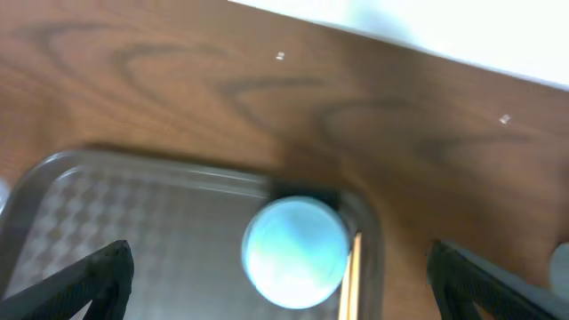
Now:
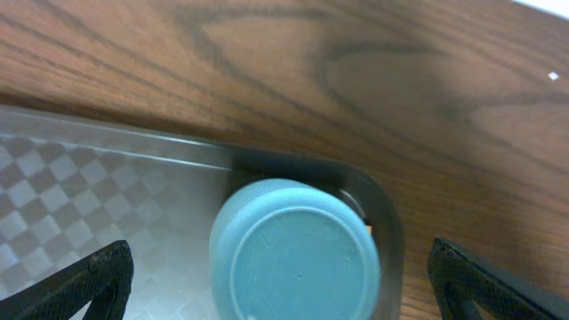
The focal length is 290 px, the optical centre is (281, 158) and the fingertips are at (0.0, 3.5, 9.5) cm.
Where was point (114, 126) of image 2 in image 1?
[176, 165]
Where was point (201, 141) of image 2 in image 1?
[237, 174]
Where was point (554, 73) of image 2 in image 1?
[505, 117]
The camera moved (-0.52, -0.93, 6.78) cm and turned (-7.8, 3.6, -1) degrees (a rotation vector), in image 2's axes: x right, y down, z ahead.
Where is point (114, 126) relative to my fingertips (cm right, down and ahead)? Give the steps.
Match in image 1: (176, 165)
Lens distortion: small
Corrected for the turn = (176, 165) rotated by (7.8, -3.6, 1) degrees = (154, 123)
Disparity in x = 154 − 114 = 40 px
Pixels from centre = 154 − 281 = -127 px
Depth = (focal length × move right − pixels from centre × move ahead) / disparity = (290 × (-0.52) − (-127) × 6.78) / 40 = (-150.8 − (-861.06)) / 40 = 710.26 / 40 = 17.8 cm
Right of the camera ≈ -10.4 cm
Down from the camera ≈ -2.0 cm
From the fingertips = (right, down, depth) − fingertips = (-10.4, -2.0, 17.8) − (0.0, 3.5, 9.5) = (-10.4, -5.5, 8.3) cm
Is that point where the fingertips would close? no
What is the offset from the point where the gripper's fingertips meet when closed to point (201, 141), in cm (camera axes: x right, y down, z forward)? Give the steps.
Match in image 1: (237, 174)
Lens distortion: small
Corrected for the turn = (237, 174) rotated by (7.8, -3.6, 1) degrees = (218, 133)
Disparity in x = 218 − 201 = 17 px
Pixels from centre = 218 − 281 = -63 px
Depth = (focal length × move right − pixels from centre × move ahead) / disparity = (290 × (-0.52) − (-63) × 6.78) / 17 = (-150.8 − (-427.14)) / 17 = 276.34 / 17 = 16.3 cm
Right of the camera = (x − centre x) × depth / focal length = (201 − 281) × 16.3 / 290 = -4.5 cm
Down from the camera = (y − centre y) × depth / focal length = (141 − 158) × 16.3 / 290 = -1.0 cm
From the fingertips = (right, down, depth) − fingertips = (-4.5, -1.0, 16.3) − (0.0, 3.5, 9.5) = (-4.5, -4.5, 6.8) cm
Is that point where the fingertips would close? no
